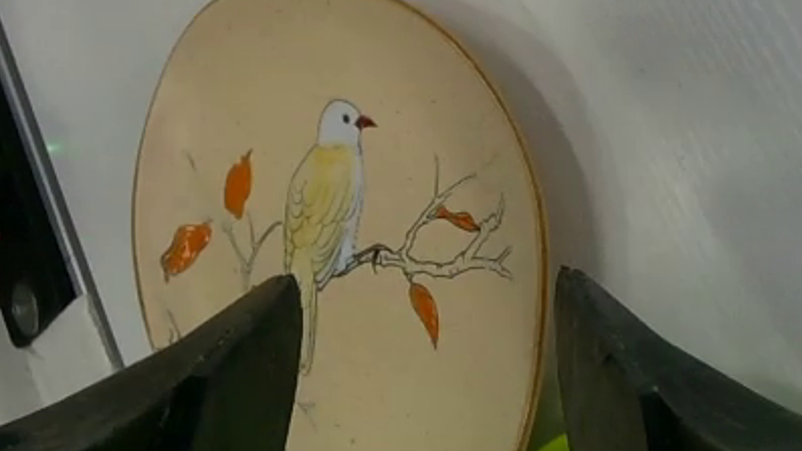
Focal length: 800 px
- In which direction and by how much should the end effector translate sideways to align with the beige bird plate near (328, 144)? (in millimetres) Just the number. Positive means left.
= 39
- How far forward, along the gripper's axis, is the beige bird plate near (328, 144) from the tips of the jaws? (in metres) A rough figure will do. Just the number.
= 0.11
